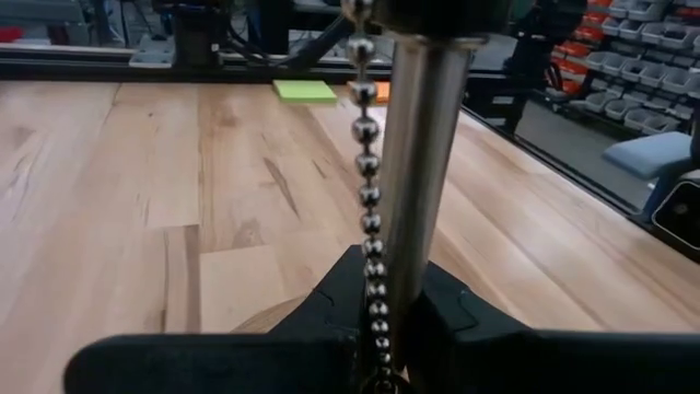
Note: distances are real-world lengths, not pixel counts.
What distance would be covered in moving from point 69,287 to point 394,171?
0.651 ft

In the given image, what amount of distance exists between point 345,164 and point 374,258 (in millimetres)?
256

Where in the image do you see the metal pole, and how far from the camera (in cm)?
[421,252], 6.9 cm

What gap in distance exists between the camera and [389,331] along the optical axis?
0.250 ft

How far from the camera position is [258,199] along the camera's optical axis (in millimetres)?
259

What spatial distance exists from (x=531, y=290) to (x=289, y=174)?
0.195 meters

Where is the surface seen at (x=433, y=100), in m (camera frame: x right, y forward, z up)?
(0.012, 0.054, 0.015)

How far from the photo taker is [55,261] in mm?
190

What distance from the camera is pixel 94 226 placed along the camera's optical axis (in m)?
0.215

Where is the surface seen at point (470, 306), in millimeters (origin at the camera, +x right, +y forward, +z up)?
(22, 65, -20)

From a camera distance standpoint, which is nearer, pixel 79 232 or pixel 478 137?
pixel 79 232

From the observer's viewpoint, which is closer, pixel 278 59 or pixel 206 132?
pixel 206 132

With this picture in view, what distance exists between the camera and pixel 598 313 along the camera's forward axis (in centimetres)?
22.1

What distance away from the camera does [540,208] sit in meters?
0.307

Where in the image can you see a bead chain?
(370, 197)

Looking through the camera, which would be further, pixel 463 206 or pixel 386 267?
pixel 463 206

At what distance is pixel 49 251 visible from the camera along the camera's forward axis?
195mm

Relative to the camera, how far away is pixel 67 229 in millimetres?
210

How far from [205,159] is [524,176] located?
29.8 centimetres
